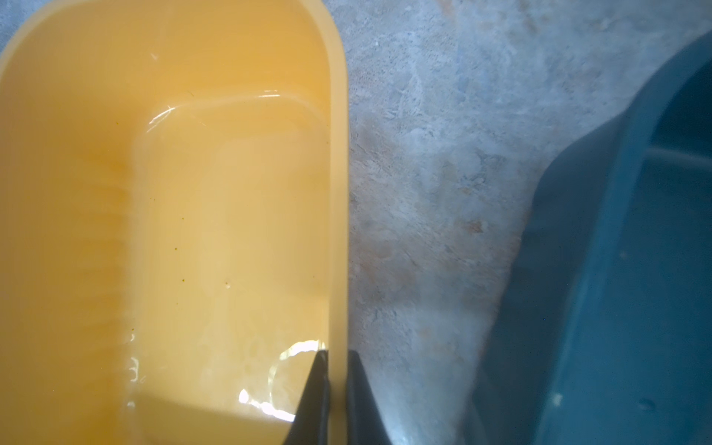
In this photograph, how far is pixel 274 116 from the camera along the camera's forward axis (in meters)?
0.148

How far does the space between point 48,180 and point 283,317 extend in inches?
5.41

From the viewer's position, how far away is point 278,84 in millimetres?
142

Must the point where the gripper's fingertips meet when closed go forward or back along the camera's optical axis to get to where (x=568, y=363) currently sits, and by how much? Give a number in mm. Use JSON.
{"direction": "back", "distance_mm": 30}

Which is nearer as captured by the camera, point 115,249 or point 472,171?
point 472,171

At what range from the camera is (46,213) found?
0.128m

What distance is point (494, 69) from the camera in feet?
0.445

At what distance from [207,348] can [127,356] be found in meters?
0.057

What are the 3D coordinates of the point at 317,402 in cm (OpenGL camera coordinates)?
(-0.5, -4.6, -6.7)

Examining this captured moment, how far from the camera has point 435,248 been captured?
135mm

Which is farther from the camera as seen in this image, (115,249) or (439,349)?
(115,249)

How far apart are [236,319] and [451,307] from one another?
12.0 centimetres

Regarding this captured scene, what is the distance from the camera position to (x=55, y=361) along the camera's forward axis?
0.130 meters

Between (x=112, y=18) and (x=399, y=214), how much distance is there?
0.159 metres

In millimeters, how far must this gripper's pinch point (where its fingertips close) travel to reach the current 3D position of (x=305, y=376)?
55

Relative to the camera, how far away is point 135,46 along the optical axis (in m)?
0.123

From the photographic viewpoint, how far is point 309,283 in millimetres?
140

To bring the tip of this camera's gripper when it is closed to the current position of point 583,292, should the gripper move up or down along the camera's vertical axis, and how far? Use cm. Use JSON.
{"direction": "up", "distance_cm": 3.3}

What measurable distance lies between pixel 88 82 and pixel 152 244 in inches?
3.42

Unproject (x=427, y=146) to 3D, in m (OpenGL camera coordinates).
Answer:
(0.050, 0.040, -0.140)

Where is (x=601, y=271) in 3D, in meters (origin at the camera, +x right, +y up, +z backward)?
(0.068, -0.012, -0.064)

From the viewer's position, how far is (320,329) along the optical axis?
137mm

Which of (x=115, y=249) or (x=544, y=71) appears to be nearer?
(x=544, y=71)

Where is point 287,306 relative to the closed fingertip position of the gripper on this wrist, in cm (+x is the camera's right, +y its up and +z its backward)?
(-2.7, 0.6, -4.7)

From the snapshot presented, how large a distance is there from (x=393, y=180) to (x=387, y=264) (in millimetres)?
45
